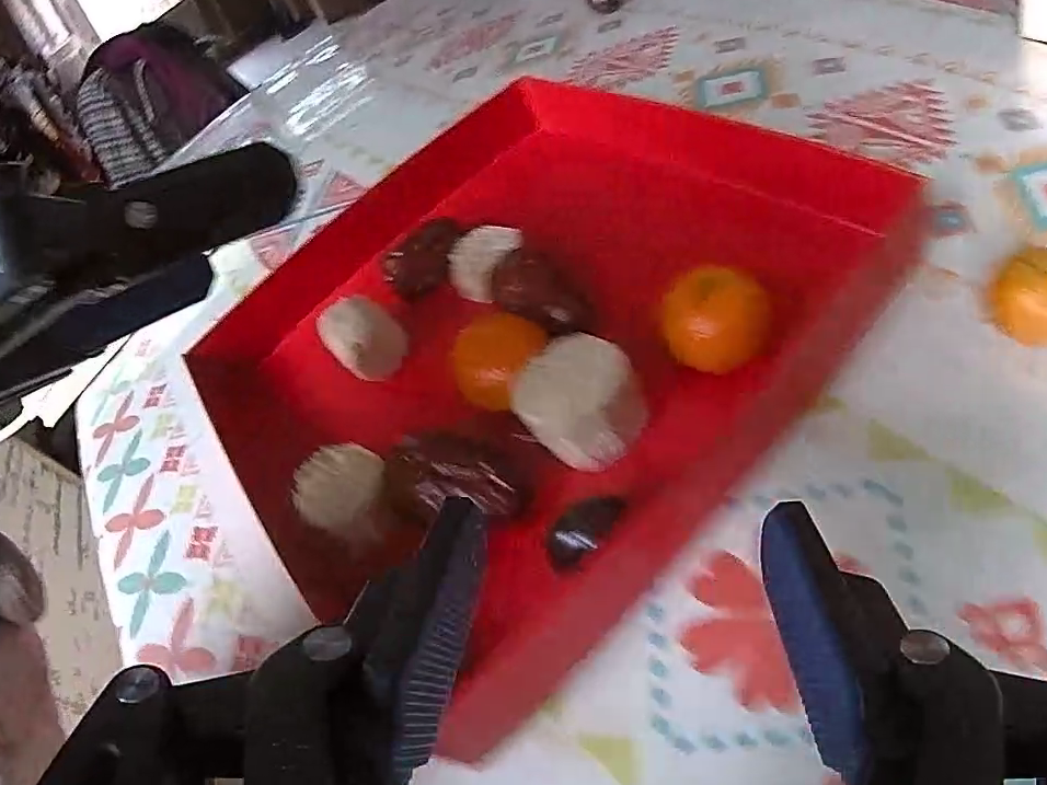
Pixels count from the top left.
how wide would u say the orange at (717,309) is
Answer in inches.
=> 1.4 in
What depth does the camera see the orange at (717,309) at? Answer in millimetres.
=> 202 mm
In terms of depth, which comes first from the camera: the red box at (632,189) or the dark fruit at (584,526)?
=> the dark fruit
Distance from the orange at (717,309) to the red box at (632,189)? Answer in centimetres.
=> 11.7 cm
